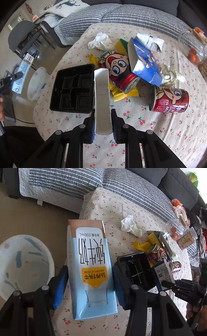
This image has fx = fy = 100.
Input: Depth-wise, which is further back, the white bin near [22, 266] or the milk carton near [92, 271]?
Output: The white bin
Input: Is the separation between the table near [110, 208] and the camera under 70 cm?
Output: Yes
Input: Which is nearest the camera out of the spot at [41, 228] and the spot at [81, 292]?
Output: The spot at [81, 292]
